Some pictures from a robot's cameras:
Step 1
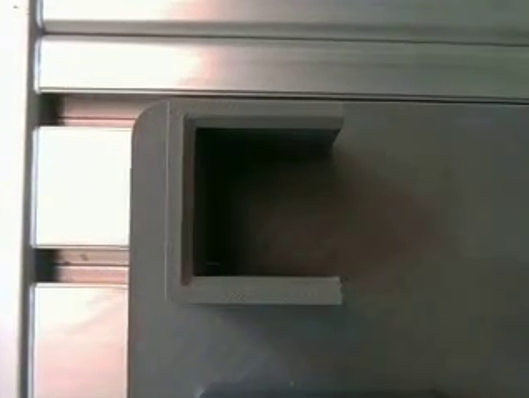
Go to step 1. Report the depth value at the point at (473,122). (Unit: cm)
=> It's 16.5 cm away.
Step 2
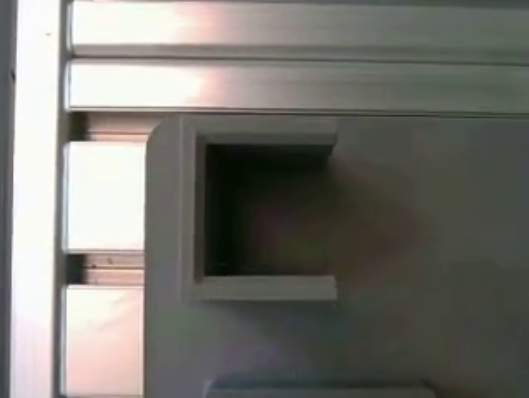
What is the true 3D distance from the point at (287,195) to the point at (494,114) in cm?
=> Straight line: 6.4 cm.
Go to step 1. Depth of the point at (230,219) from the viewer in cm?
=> The point at (230,219) sits about 16.3 cm away.
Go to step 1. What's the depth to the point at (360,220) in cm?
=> It's roughly 16.3 cm from the lens.
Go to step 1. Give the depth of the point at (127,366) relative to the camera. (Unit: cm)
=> About 15.9 cm from the camera.
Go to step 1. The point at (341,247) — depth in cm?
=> Roughly 16.2 cm from the viewpoint.
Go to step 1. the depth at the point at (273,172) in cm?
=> I'd estimate 16.4 cm.
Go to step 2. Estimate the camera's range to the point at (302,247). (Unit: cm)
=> It's about 17.8 cm away.
